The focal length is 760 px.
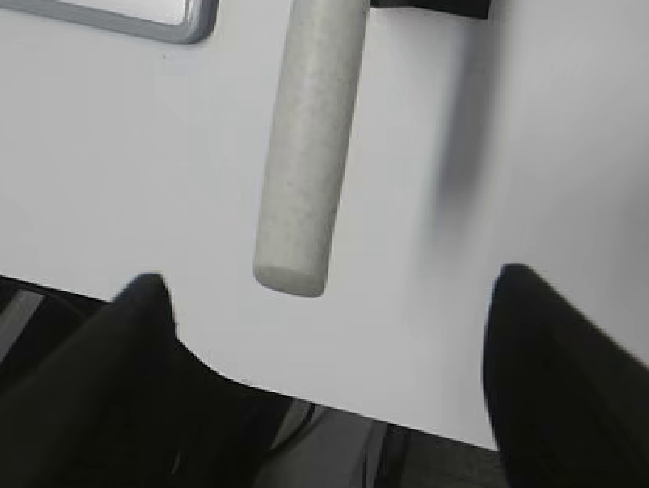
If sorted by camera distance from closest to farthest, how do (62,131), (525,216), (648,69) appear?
(648,69) → (525,216) → (62,131)

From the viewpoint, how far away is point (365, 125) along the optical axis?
31.6 cm

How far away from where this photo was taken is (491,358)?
0.390 feet

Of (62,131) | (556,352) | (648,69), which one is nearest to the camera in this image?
(556,352)

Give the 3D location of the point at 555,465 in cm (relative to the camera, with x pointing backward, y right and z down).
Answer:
(-9.5, 2.8, 2.6)

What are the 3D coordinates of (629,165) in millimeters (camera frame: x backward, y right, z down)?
(-300, 121, -31)

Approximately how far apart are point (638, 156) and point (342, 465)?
0.578 meters

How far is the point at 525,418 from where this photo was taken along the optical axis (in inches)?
4.10

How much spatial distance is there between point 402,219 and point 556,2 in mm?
107

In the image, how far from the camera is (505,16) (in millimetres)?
292

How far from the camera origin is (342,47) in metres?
0.169

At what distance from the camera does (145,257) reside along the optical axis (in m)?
0.356

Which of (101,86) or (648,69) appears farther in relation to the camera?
(101,86)

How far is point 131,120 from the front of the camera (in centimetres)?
33.6

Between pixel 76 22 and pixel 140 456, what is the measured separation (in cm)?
26.0

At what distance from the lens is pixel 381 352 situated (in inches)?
13.67

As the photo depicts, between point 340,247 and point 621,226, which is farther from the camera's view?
point 340,247

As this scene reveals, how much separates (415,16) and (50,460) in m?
0.258

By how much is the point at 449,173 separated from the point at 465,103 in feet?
0.098

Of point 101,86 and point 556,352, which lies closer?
point 556,352

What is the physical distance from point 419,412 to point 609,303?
97mm

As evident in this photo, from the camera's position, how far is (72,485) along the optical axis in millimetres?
80

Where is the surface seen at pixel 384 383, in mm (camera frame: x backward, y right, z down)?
(-352, 27, 62)
